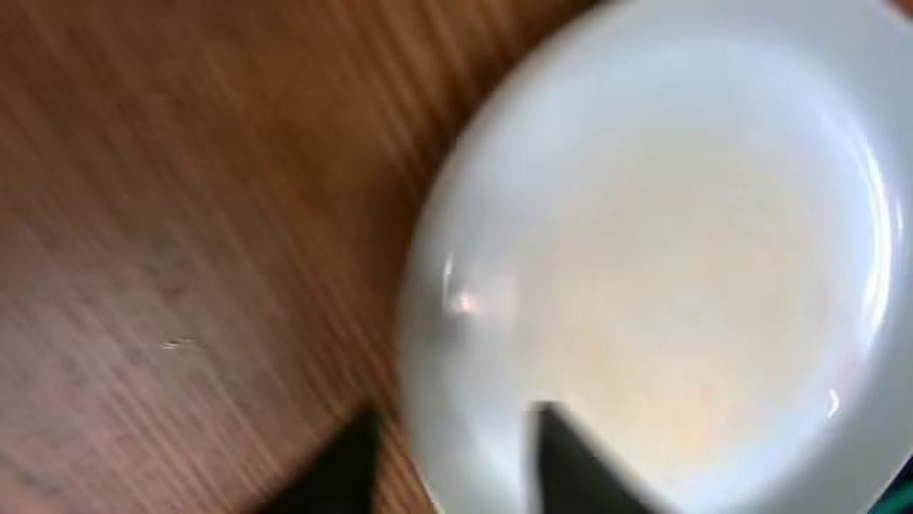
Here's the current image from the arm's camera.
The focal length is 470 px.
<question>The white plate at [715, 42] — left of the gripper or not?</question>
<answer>no</answer>
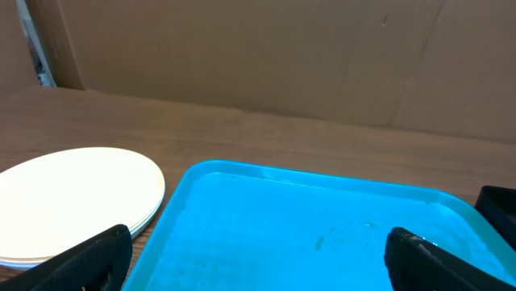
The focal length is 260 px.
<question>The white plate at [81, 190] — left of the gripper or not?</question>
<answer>yes</answer>
